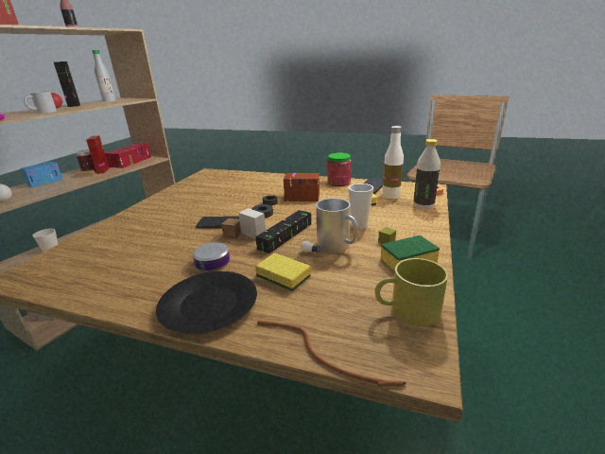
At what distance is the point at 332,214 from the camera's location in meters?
0.83

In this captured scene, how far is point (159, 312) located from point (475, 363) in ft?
4.04

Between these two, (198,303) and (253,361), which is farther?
(198,303)

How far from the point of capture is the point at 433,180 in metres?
1.04

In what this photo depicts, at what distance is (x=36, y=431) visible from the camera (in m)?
1.18

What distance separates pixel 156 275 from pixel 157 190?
1421mm

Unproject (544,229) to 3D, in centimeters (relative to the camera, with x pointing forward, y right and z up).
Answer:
(231.9, 160.5, -1.6)

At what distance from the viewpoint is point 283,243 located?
92.2 centimetres

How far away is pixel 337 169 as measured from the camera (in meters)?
1.27

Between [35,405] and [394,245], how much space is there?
1415 mm

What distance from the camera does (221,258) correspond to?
818 millimetres

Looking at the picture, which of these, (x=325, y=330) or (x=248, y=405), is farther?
(x=248, y=405)

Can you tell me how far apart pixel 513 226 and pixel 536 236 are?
0.17m

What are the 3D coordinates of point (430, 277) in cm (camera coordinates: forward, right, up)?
(67.1, 24.6, -9.7)

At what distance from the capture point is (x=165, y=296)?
0.72 m

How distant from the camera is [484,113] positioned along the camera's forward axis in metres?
2.04

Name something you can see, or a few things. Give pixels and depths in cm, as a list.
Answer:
- box (283, 231): 90.9 cm
- sponge (408, 251): 78.8 cm
- mug (335, 225): 83.9 cm
